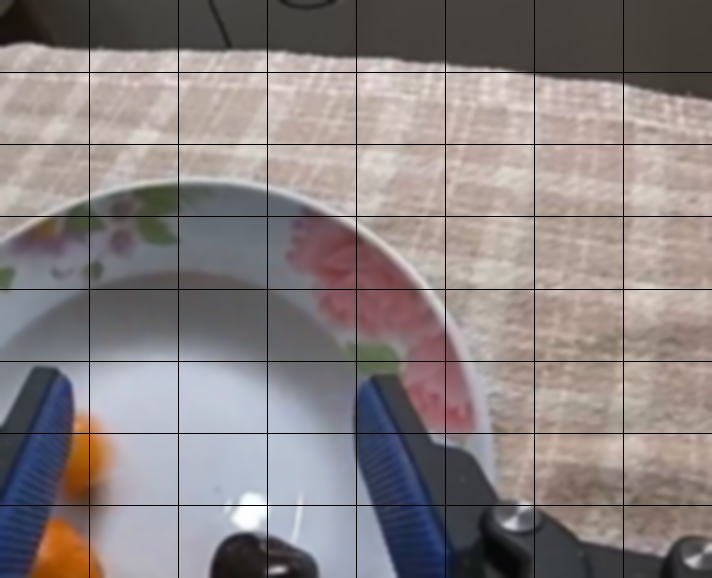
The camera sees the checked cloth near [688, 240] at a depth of 7.7 inches.
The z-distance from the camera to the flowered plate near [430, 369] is 6.1 inches.
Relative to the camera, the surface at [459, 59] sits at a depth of 22.7 inches.
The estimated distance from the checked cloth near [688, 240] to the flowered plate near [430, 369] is 4.2 inches.
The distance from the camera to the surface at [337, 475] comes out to 6.4 inches.
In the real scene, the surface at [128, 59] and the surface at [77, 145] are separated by 2.2 inches, point to point.
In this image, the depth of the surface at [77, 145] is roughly 10.1 inches.
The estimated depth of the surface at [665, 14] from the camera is 18.6 inches.
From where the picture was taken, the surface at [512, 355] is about 7.3 inches away.
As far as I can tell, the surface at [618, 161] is 8.5 inches from the camera.
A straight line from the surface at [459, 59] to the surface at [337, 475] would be 19.5 inches long.
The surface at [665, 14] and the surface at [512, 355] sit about 17.0 inches from each other.
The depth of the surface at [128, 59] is 11.2 inches.
